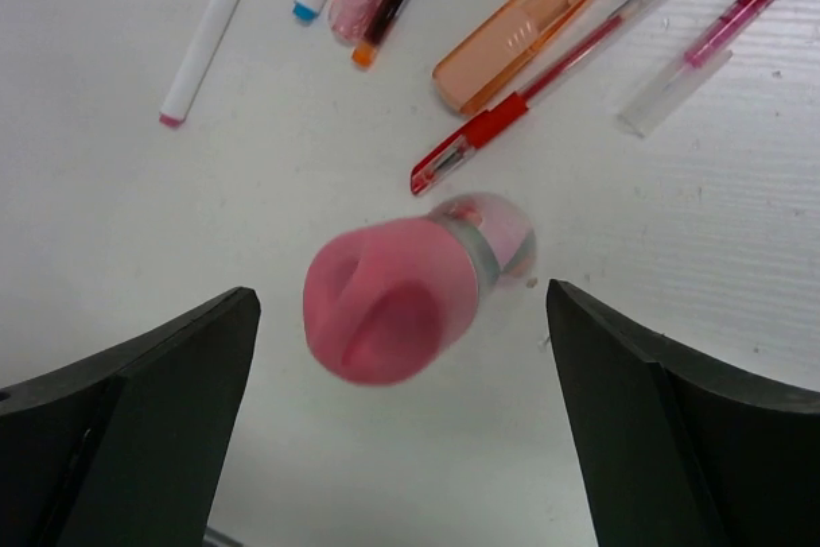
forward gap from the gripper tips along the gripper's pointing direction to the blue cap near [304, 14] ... 17 cm
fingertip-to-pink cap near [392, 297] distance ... 2 cm
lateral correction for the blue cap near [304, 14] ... 5 cm left
